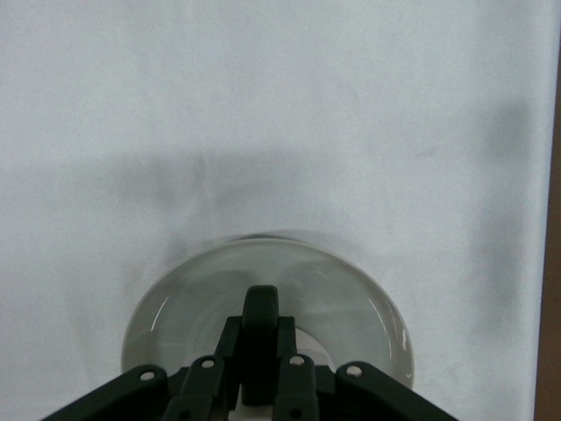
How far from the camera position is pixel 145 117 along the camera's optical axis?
0.194 meters

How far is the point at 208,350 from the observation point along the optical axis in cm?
21.3

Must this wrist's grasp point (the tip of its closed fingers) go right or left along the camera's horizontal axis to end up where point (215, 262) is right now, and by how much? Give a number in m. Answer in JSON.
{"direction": "left", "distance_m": 0.030}

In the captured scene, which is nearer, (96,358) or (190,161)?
(190,161)

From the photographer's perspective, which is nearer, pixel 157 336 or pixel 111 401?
pixel 111 401

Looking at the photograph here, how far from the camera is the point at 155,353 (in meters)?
0.214

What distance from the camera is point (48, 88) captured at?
0.629 ft

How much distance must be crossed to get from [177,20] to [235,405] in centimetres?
19.1

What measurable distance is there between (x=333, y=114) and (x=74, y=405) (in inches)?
6.72

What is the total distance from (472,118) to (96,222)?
0.230 metres

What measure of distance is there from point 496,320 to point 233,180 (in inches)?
7.47

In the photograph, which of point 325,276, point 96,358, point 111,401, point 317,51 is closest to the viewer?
point 111,401

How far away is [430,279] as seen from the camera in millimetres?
212

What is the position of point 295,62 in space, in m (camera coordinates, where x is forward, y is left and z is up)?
(0.186, -0.007, 0.082)

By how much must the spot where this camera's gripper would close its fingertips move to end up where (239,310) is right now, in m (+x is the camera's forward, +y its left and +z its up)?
(0.044, 0.015, 0.000)

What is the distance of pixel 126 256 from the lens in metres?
0.213

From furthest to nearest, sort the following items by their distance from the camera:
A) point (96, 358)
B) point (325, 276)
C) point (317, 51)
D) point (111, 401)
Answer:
point (96, 358), point (325, 276), point (317, 51), point (111, 401)

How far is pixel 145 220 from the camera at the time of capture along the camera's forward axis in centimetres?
20.7

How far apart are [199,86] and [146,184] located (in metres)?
0.065

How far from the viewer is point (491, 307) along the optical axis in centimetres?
21.5

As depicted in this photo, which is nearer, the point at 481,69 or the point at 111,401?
the point at 111,401

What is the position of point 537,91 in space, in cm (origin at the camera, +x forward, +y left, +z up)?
(18.7, -14.2, 6.7)

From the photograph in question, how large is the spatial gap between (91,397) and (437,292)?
0.192 metres

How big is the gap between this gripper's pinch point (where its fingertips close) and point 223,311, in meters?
0.052

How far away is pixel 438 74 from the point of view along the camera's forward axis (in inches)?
7.33

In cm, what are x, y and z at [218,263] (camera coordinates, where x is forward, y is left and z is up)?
(20.3, 3.8, -3.1)

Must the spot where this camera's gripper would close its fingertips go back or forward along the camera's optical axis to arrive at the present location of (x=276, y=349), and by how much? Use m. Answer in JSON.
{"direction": "back", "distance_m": 0.024}
